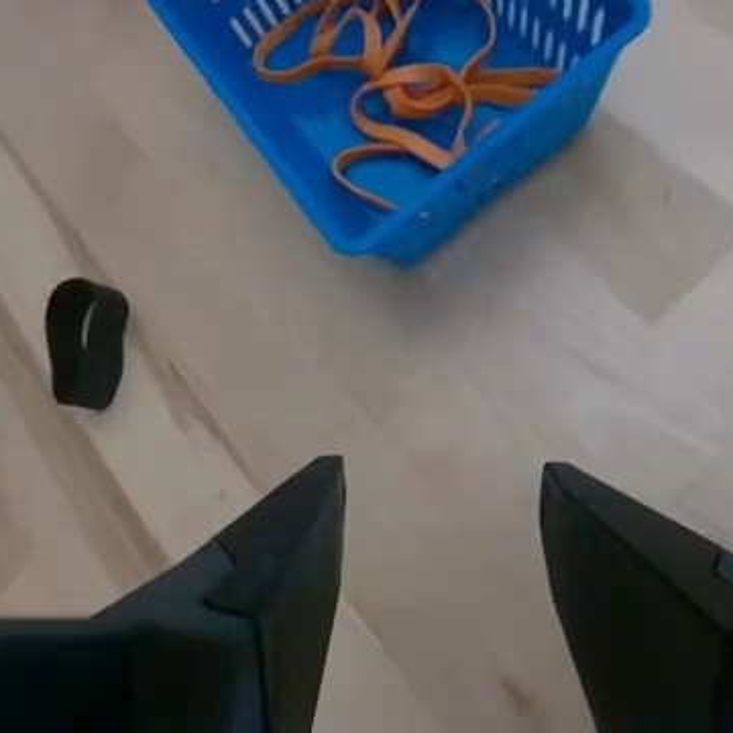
**How far apart sideways are the gripper tips and the blue basket at (505, 141), and in what direction?**
Right: 2.4 cm.

**wrist cam: the blue basket at (505, 141) above or below the jaws' center line, how far**
Up: 5.1 cm.

**Would a 5 cm advance of the TCP along its approach vector fall short of the blue basket at (505, 141)? Yes or no?**
Yes.

